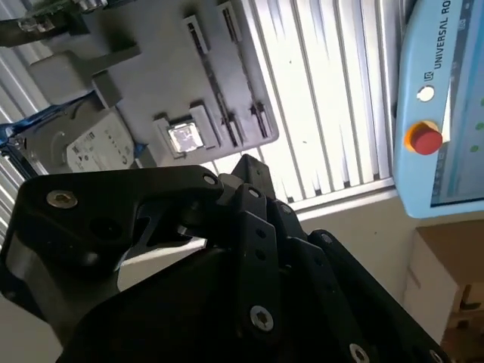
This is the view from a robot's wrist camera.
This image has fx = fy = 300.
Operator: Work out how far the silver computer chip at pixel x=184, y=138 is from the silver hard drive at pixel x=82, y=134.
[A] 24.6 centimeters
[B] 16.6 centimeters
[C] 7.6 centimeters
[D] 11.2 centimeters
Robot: [D] 11.2 centimeters
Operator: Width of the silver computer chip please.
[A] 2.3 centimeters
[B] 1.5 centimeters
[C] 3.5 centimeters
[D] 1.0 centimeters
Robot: [C] 3.5 centimeters
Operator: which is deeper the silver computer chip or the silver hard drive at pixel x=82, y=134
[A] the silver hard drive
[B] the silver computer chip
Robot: [B] the silver computer chip
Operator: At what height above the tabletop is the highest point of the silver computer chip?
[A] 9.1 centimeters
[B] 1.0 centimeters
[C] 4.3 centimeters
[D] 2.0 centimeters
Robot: [D] 2.0 centimeters
